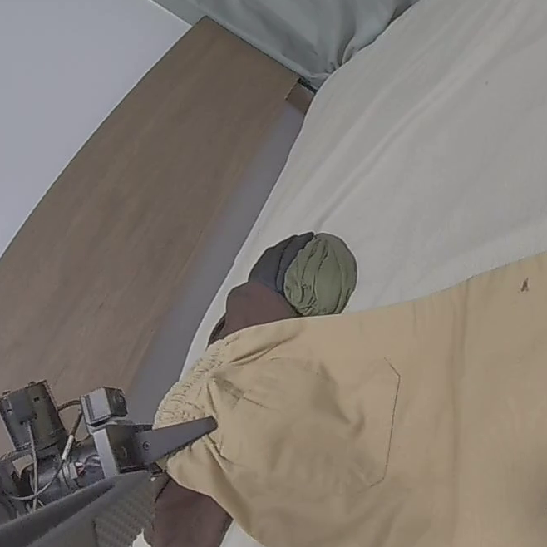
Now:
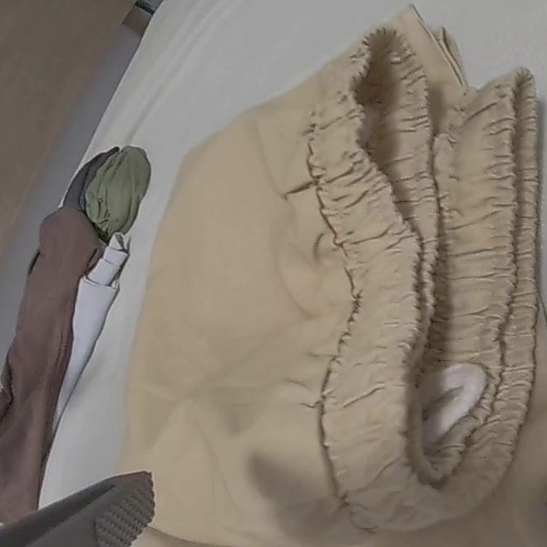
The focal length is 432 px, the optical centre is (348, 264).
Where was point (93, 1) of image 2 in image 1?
[260, 76]
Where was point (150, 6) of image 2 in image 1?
[311, 84]
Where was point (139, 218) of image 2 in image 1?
[351, 312]
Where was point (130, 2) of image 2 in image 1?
[293, 80]
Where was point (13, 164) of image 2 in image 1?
[183, 225]
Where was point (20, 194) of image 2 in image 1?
[187, 254]
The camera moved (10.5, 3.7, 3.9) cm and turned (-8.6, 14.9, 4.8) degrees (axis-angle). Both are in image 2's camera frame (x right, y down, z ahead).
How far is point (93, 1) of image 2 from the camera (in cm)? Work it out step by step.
Same point in image 1: (260, 76)
Lens distortion: too large to triangulate
Depth by eye: about 106.6 cm
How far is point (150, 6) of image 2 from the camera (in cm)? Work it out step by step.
Same point in image 1: (311, 84)
Lens distortion: too large to triangulate
Depth by eye: about 119.9 cm
